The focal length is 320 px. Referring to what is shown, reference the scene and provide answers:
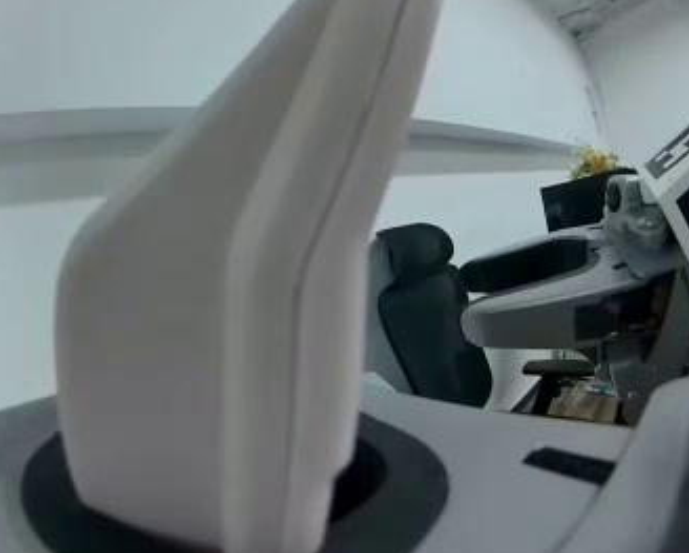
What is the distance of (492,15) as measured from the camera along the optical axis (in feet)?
4.70

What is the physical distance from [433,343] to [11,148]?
1.26 meters

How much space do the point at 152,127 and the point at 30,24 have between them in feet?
1.20

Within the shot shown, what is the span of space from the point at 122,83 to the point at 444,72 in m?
1.13

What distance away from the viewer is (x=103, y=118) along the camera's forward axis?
45.7 centimetres

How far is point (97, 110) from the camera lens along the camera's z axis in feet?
1.36

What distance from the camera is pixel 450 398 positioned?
1030 millimetres

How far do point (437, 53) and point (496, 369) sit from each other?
1.38 metres

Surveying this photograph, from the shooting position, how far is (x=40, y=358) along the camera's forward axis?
0.49 meters

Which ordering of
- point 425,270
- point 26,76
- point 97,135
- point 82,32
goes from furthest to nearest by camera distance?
point 425,270
point 97,135
point 82,32
point 26,76

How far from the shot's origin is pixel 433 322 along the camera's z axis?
105.4 cm

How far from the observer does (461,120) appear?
1157 mm

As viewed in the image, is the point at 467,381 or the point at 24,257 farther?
the point at 467,381

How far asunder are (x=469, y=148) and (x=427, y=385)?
1112 mm

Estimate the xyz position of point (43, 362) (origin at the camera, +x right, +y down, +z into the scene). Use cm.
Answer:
(-62.1, 23.1, 49.0)

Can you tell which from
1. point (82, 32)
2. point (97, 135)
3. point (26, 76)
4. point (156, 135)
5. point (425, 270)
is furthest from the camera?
point (425, 270)

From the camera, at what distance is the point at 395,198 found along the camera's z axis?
1157 millimetres

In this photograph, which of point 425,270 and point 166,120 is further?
point 425,270

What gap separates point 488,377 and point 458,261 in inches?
18.36

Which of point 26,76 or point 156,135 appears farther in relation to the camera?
point 156,135

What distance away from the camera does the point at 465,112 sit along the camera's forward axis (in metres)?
1.18

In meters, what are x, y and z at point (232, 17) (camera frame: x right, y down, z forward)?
(-0.227, -0.621, 0.573)

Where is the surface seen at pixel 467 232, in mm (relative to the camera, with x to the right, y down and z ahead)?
(544, -178, 1451)
